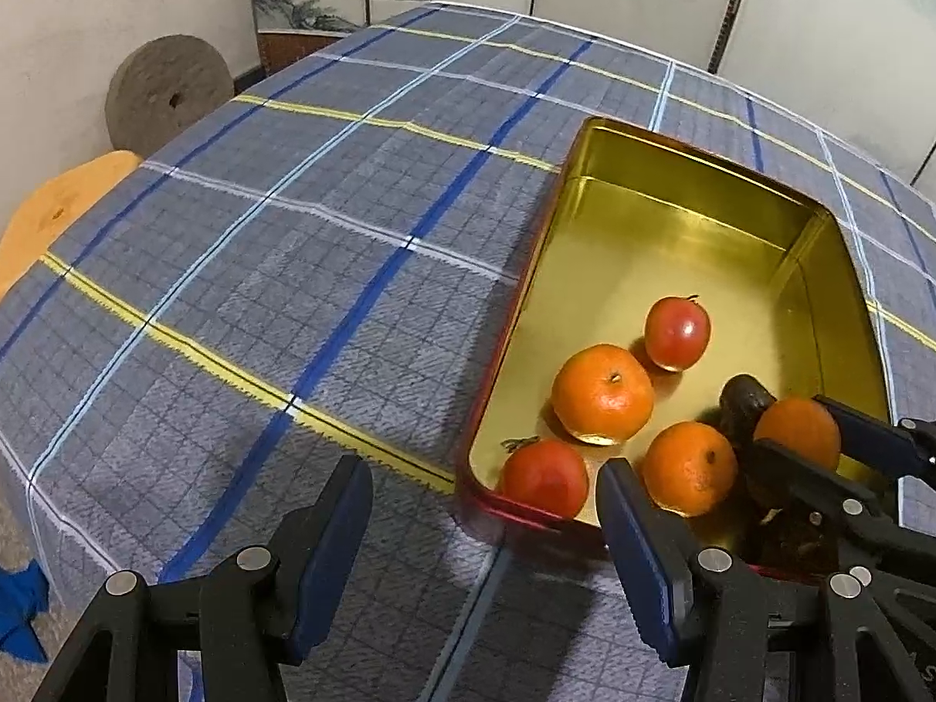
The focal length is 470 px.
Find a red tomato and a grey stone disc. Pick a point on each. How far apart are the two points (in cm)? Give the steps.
Red tomato: pixel (674, 336), depth ~ 19.6 cm
Grey stone disc: pixel (177, 78), depth ~ 107.7 cm
Offset across the image ~ 130.5 cm
Depth offset = 107.7 - 19.6 = 88.1 cm
Straight-line distance = sqrt(offset across the image**2 + depth offset**2) = sqrt(130.5**2 + 88.1**2) = 157.5 cm
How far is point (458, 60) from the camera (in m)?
0.407
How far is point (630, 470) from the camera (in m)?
0.105
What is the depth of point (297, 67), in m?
0.388
